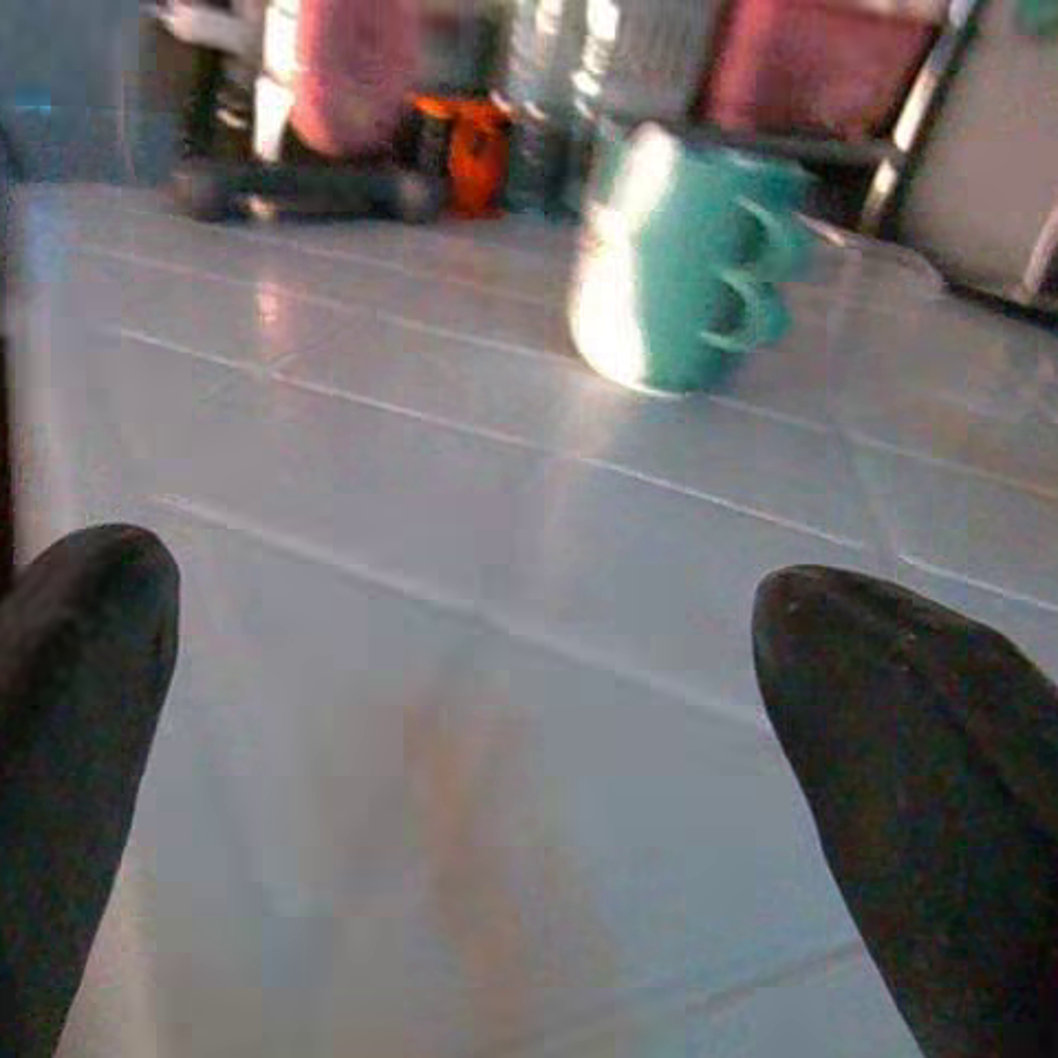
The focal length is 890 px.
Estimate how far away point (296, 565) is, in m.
0.227
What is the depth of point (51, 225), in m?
0.538
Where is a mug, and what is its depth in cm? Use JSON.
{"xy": [682, 254], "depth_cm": 32.2}
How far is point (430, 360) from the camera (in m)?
0.376
